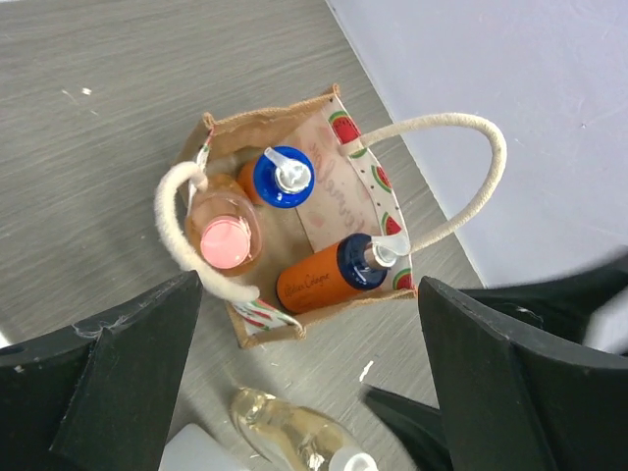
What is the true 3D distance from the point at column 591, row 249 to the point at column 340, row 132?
Approximately 0.439 metres.
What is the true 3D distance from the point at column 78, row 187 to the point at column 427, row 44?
Approximately 0.503 metres.
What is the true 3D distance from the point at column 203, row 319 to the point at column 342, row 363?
Approximately 0.186 metres.
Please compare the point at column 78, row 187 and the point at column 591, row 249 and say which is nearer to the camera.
The point at column 78, row 187 is nearer.
